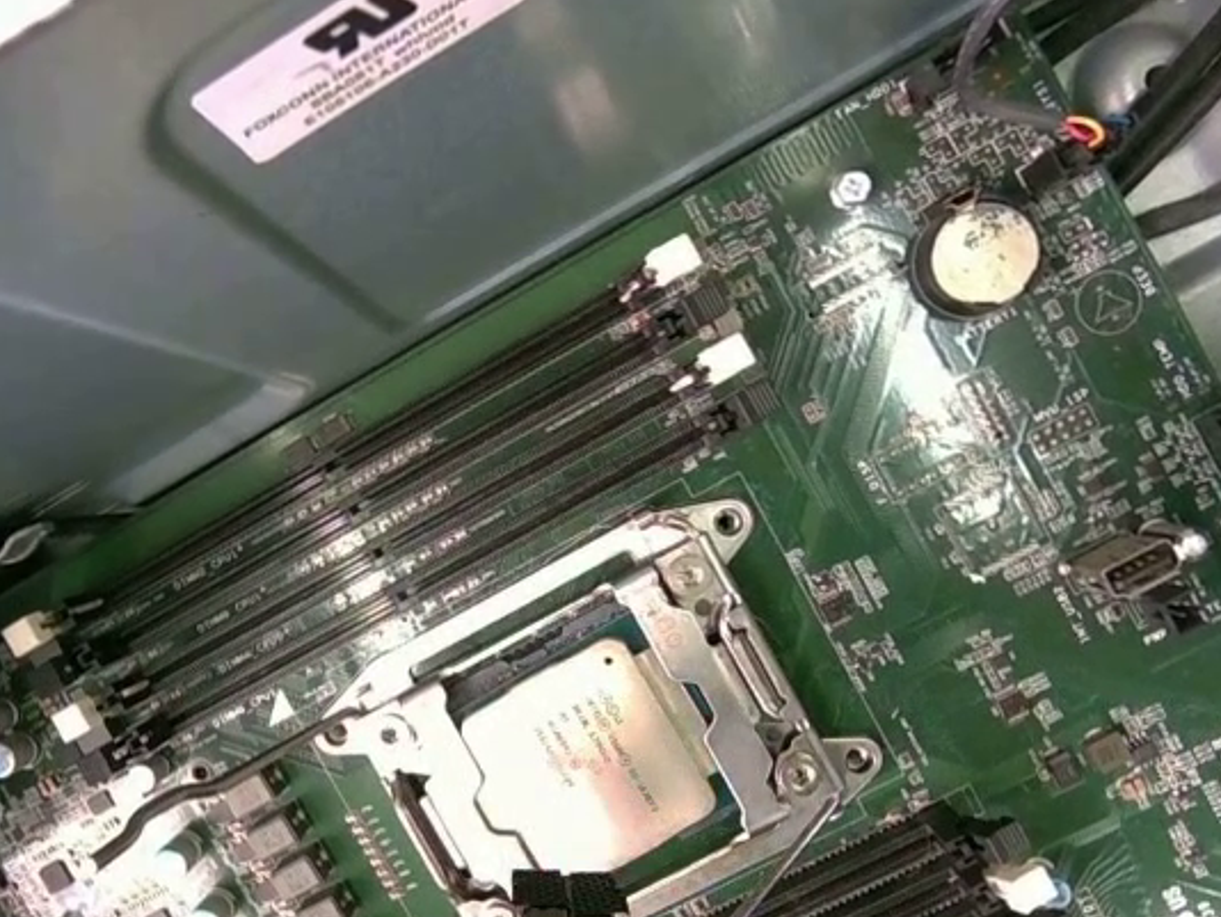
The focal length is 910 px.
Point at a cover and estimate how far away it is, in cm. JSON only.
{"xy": [748, 662], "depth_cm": 18.0}
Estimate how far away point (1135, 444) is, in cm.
17.6
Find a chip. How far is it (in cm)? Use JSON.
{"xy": [588, 753], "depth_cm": 18.3}
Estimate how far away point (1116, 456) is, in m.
0.177
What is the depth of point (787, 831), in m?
0.186
